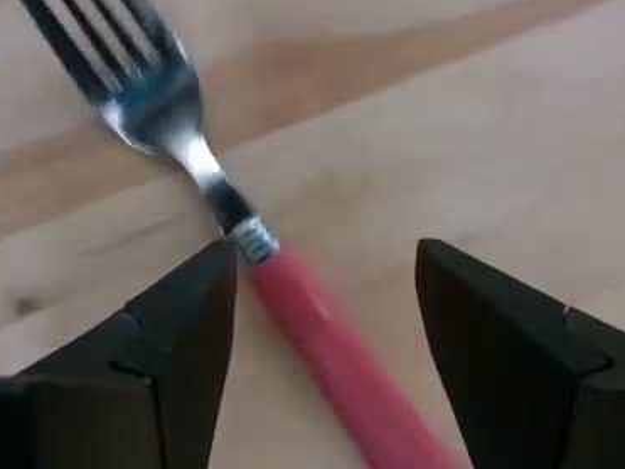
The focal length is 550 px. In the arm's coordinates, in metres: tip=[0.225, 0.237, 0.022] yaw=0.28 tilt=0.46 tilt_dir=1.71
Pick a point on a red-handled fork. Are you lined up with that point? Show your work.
Red-handled fork: pixel (314, 326)
Spot straight below the gripper: (313, 256)
Error right in the picture ≈ -0.001 m
Error up in the picture ≈ -0.016 m
Picture right, in the arm's axes = (cos(yaw), sin(yaw)) = (cos(0.28), sin(0.28)) = (0.961, 0.276)
Picture up, in the arm's axes = (-sin(yaw), cos(yaw)) = (-0.276, 0.961)
Move = error right × picture right + error up × picture up = -0.001 × (0.961, 0.276) + (-0.016) × (-0.276, 0.961) = (0.003, -0.016) m
New position = tip + move = (0.225, 0.237) + (0.003, -0.016) = (0.228, 0.221) m
Length of the move = √(0.003² + (-0.016)²) = 0.016 m
Lined up (within 0.02 m)? 0.016 < 0.02, so yes
